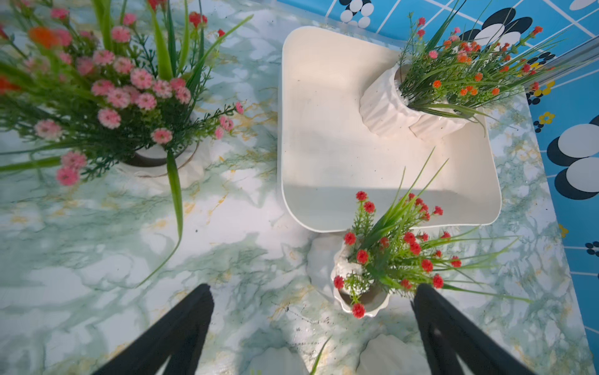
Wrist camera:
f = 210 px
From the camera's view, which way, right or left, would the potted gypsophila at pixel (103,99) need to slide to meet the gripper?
Right.
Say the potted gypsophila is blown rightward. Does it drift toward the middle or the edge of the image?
The middle.
